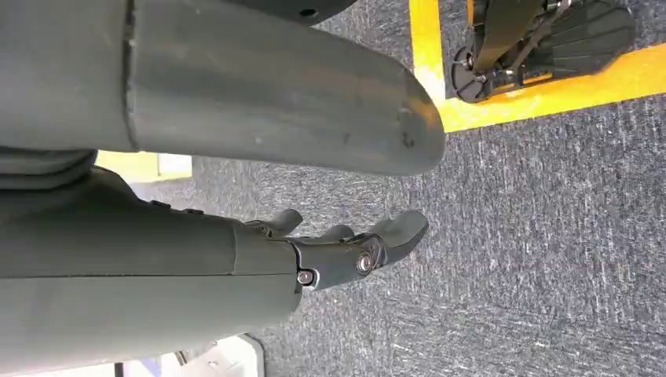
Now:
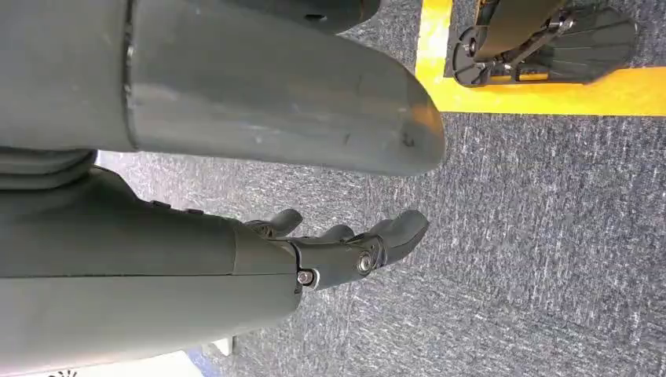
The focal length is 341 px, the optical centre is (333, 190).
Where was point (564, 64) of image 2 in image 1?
[565, 59]
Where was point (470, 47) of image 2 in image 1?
[468, 62]
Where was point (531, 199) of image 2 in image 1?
[566, 201]
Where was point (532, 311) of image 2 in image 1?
[601, 327]
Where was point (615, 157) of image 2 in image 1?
[647, 139]
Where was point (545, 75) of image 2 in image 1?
[549, 75]
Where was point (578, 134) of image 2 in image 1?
[599, 125]
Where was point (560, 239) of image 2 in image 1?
[611, 239]
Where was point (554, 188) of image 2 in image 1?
[588, 184]
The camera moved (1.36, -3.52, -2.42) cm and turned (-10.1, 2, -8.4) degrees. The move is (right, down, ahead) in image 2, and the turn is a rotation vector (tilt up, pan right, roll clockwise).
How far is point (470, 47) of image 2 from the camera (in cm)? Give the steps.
In image 1: (468, 62)
Lens distortion: small
With the camera's turn undone = (468, 62) rotated by (10.1, -2, 8.4) degrees = (488, 13)
Disparity in y = 13 - 47 = -34 px
Pixels from centre = 13 - 190 = -177 px
Depth = (focal length * move down - pixels from centre * move ahead) / disparity = (341 * (-3.52) - (-177) * (-2.42)) / (-34) = (-1200.32 - 428.34) / (-34) = -1628.66 / (-34) = 47.9 cm
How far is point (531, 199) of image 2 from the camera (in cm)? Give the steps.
In image 1: (566, 201)
Lens distortion: small
With the camera's turn undone = (566, 201) rotated by (10.1, -2, 8.4) degrees = (550, 174)
Disparity in y = 174 - 199 = -25 px
Pixels from centre = 174 - 190 = -16 px
Depth = (focal length * move down - pixels from centre * move ahead) / disparity = (341 * (-3.52) - (-16) * (-2.42)) / (-25) = (-1200.32 - 38.72) / (-25) = -1239.04 / (-25) = 49.6 cm
